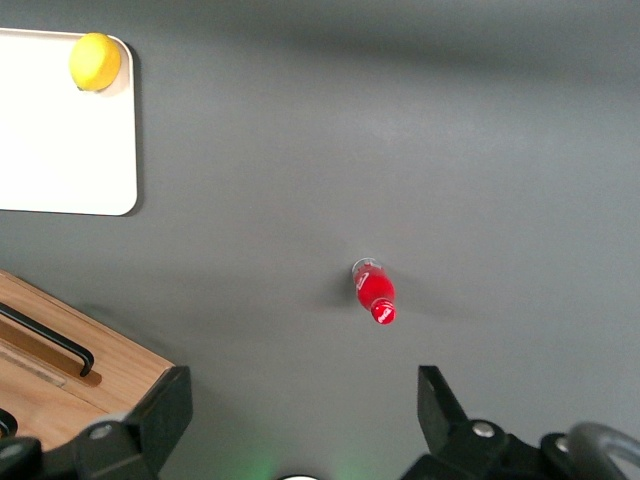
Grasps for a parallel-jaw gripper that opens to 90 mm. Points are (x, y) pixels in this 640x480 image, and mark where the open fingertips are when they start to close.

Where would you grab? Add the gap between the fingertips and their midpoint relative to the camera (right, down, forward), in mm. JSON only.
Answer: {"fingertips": [[360, 310], [396, 293]], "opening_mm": 50, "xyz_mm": [68, 78, 487]}

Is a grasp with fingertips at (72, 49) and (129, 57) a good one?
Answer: Yes

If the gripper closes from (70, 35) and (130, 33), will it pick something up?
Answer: No

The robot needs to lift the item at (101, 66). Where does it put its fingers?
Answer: [[67, 52], [122, 90]]

